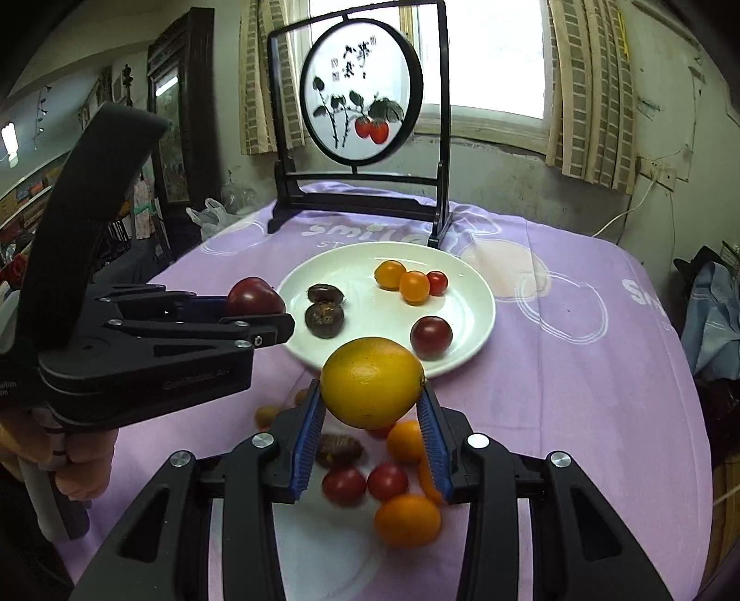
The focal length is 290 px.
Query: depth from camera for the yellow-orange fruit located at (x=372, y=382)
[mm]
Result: 101 millimeters
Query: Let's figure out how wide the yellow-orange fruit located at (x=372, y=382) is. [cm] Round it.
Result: 4 centimeters
